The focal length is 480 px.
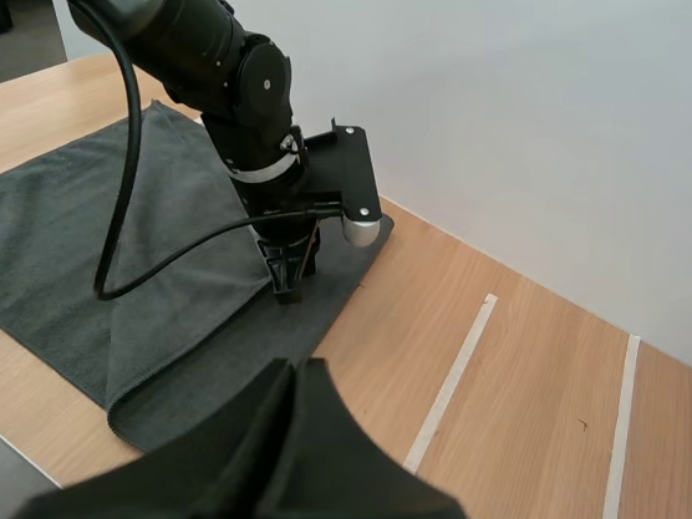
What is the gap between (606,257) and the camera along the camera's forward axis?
20.12 inches

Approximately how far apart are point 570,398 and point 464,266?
0.181 meters

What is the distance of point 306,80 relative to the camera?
0.582 meters

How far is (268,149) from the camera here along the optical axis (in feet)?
1.098

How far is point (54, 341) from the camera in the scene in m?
0.405

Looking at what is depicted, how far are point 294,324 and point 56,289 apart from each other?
216 mm

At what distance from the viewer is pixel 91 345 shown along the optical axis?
0.408 m

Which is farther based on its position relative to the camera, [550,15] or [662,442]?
[662,442]

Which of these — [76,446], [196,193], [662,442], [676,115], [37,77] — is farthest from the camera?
[37,77]

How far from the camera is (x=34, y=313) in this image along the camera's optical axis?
418mm

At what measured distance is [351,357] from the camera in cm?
45.6

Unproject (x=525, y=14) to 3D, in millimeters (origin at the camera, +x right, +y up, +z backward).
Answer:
(159, 217, -415)

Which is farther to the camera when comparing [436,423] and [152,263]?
[152,263]

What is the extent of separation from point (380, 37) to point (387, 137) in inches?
4.45

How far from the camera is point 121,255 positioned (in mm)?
472

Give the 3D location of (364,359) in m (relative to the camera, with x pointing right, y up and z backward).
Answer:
(0.017, -0.094, -0.457)

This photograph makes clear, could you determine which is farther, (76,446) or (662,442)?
(662,442)

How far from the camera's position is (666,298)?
50.3 centimetres

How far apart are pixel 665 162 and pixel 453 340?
0.257 metres

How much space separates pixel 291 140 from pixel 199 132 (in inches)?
12.95

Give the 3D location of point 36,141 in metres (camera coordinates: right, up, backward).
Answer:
(-0.361, 0.138, -0.561)

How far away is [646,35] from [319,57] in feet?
1.082

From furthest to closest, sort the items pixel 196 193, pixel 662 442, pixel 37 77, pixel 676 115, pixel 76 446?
pixel 37 77, pixel 196 193, pixel 662 442, pixel 676 115, pixel 76 446
